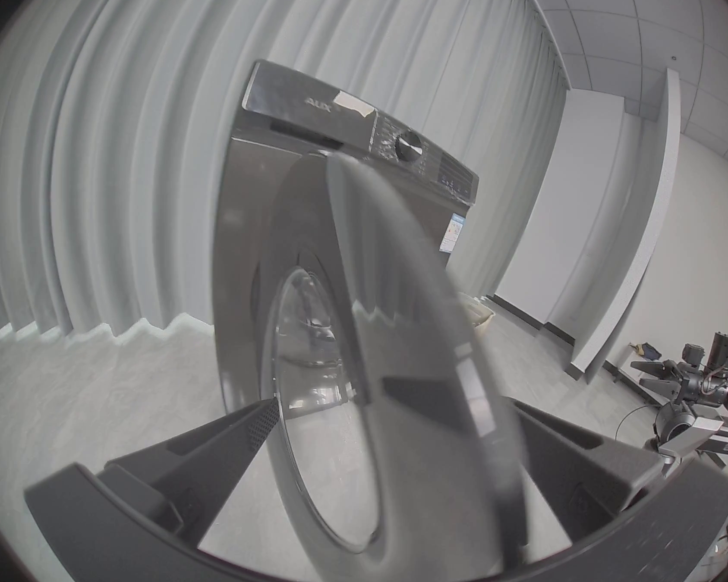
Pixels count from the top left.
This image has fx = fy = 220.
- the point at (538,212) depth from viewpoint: 2015 mm.
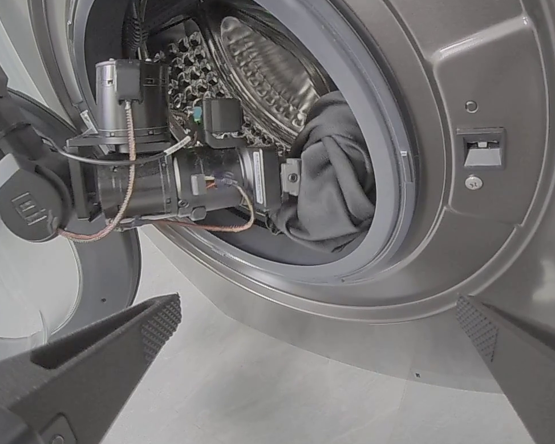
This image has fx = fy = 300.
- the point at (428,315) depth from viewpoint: 241 mm.
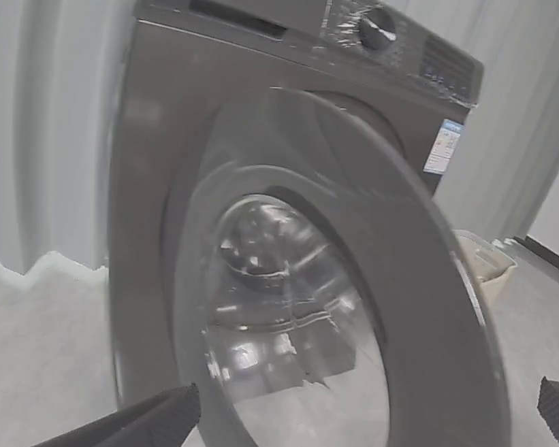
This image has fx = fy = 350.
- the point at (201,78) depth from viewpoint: 404 mm.
